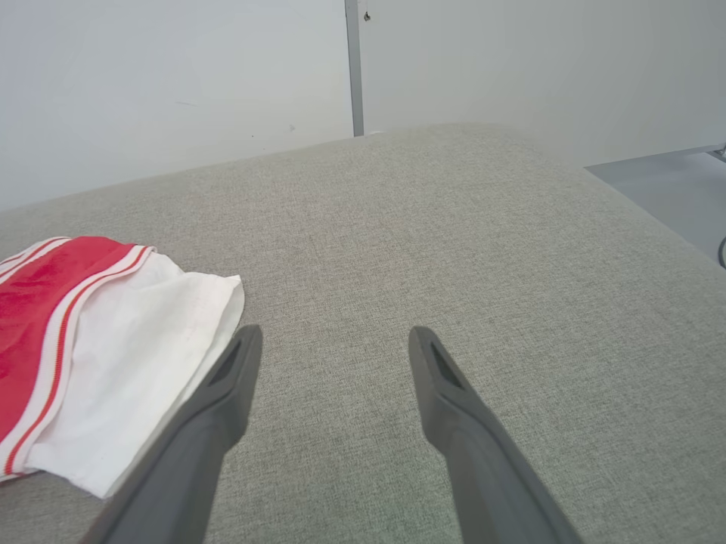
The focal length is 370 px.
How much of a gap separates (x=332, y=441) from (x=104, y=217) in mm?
288

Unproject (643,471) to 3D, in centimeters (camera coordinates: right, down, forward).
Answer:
(12.0, 8.6, 16.7)

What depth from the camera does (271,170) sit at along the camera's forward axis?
1.197 feet

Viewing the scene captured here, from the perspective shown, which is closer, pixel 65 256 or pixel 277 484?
pixel 277 484

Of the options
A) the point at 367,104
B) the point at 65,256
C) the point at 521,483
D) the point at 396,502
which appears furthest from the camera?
the point at 367,104

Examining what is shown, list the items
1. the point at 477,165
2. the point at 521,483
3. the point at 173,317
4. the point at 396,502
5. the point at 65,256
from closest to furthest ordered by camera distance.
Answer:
the point at 521,483
the point at 396,502
the point at 173,317
the point at 65,256
the point at 477,165

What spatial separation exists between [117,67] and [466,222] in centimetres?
49.8

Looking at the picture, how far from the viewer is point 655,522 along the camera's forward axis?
0.503ft

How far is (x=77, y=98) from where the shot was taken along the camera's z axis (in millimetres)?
471

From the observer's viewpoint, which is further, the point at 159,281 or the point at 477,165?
the point at 477,165

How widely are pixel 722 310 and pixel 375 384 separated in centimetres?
21.3

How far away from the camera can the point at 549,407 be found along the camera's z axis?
0.187m

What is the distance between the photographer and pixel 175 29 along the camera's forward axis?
46.1 cm

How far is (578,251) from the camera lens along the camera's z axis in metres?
0.267

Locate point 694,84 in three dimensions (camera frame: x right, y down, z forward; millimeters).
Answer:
(697, -396, 815)

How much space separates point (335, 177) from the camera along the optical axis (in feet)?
1.127

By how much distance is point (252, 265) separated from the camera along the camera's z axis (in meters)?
0.255

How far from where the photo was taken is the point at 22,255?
0.839ft

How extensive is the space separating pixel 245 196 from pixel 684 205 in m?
1.048

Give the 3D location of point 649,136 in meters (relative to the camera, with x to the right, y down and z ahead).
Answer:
(0.643, -0.305, 0.879)

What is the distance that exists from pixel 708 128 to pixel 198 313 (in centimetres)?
120.2

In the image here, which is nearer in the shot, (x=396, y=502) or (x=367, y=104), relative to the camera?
(x=396, y=502)

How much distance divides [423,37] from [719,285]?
53.7 cm
